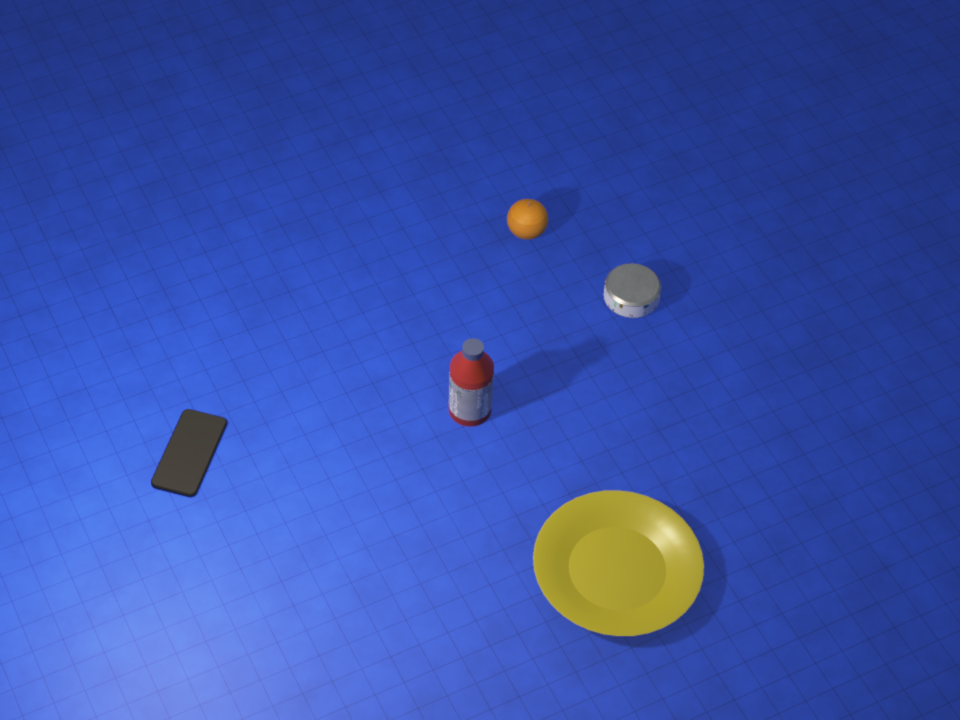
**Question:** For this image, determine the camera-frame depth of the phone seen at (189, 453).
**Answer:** 9.3 feet

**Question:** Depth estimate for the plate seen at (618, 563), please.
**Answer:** 9.0 feet

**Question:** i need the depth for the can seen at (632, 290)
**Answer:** 9.9 feet

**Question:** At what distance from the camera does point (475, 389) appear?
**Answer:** 9.2 feet

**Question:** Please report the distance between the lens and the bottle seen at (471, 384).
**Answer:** 9.2 feet

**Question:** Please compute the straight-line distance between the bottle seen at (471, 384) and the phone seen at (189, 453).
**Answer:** 1.4 feet

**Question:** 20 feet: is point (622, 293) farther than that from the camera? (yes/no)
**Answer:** no

